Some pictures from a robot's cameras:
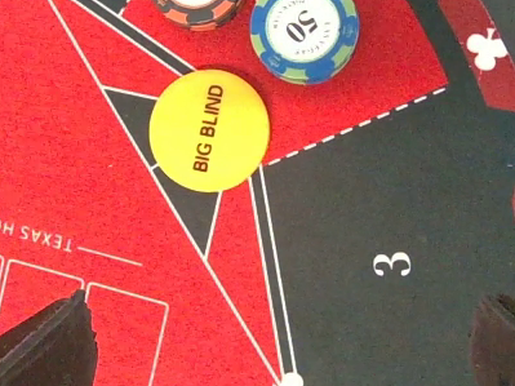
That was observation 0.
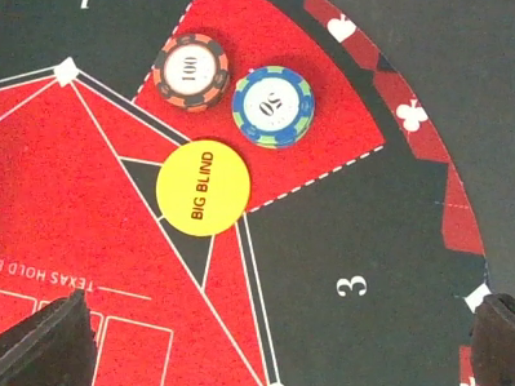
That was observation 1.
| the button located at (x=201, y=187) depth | 25.5 centimetres |
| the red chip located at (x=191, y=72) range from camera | 26.2 centimetres |
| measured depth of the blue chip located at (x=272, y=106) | 24.9 centimetres |
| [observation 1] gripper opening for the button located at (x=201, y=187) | 4.8 centimetres |
